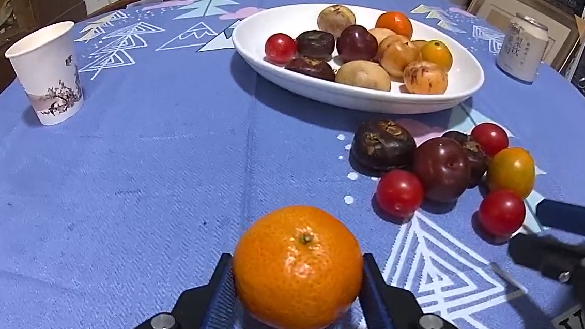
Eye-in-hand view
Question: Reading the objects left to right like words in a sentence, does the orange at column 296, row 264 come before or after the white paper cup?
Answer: after

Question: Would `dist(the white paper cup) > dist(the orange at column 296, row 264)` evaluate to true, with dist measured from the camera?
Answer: yes

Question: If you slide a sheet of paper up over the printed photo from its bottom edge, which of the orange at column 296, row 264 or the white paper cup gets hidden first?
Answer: the orange

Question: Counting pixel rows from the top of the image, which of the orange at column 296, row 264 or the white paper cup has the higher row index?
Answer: the orange

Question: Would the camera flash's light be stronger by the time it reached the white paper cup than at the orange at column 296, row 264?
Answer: no

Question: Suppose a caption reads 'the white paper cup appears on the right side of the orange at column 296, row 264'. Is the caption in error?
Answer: yes

